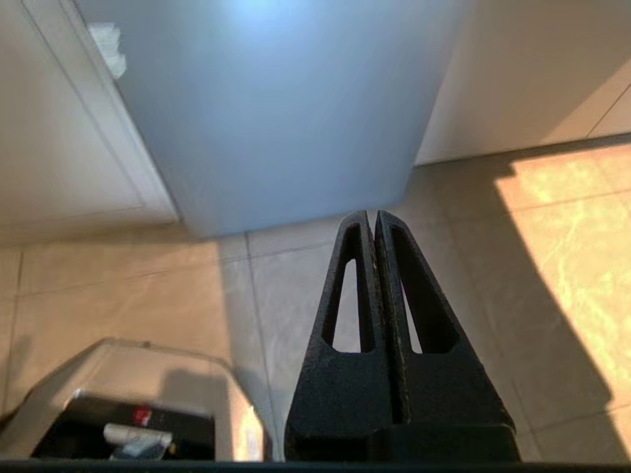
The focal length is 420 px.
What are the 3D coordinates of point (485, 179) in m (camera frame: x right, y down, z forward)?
(0.559, -0.190, 1.370)

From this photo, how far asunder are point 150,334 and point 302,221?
504 millimetres

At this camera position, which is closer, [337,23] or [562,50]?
[337,23]

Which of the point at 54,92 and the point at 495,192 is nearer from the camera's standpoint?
the point at 54,92

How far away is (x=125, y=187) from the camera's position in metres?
1.066

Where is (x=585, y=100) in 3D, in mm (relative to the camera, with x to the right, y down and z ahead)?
(761, -384, 1155)

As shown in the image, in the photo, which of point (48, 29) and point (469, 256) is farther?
point (469, 256)

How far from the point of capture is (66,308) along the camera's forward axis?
1143 millimetres

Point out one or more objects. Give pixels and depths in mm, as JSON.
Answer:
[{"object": "tiled floor", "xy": [605, 276], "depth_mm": 1225}]

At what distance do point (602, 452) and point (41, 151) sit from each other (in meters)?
1.474

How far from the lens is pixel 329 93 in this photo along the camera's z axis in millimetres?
831

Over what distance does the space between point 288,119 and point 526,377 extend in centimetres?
89.3

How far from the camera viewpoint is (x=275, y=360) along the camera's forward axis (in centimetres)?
109.0

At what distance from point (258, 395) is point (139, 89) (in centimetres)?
73.1

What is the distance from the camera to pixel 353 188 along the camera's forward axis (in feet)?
3.800

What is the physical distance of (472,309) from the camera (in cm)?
117.2

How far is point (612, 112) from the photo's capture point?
124.0 cm

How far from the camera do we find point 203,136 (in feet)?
2.820
